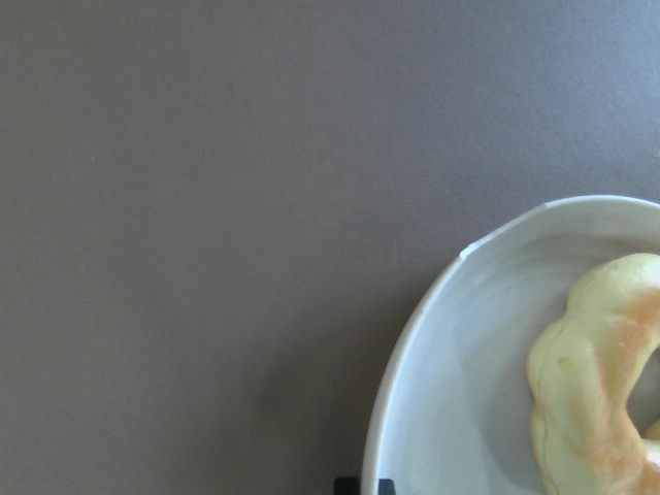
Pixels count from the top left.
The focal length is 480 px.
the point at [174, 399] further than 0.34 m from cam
no
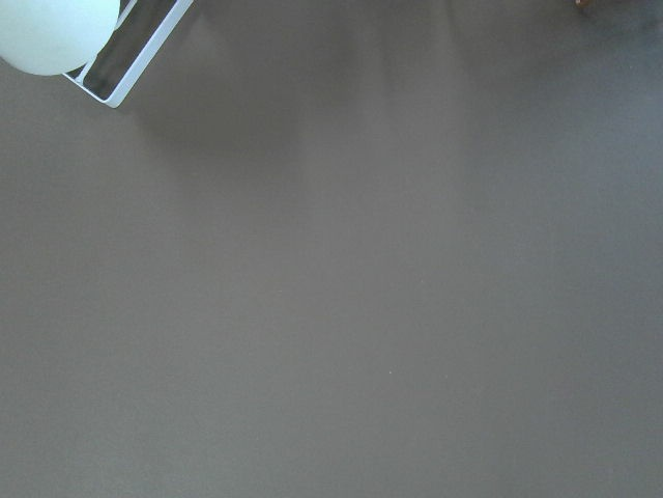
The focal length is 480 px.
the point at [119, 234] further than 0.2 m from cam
yes
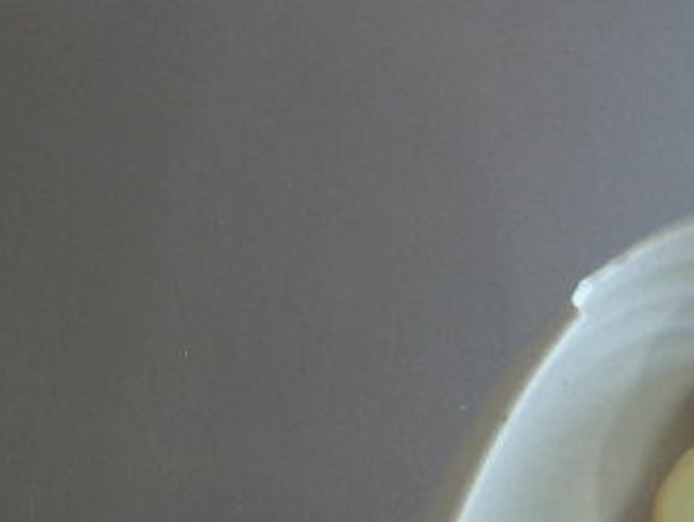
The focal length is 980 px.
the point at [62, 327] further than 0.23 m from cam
yes
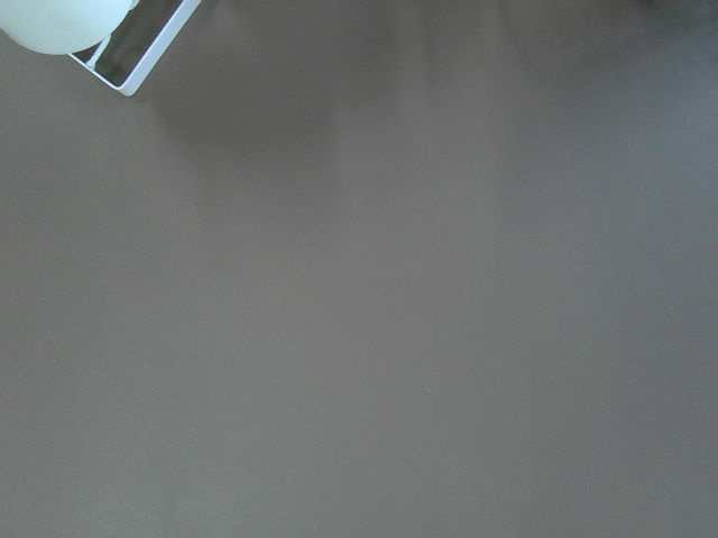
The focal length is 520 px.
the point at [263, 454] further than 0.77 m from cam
no
